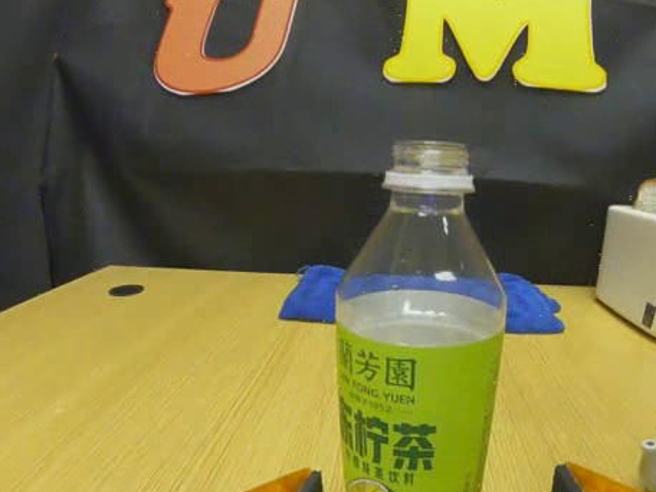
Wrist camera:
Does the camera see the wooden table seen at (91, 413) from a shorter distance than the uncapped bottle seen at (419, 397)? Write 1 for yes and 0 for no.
0
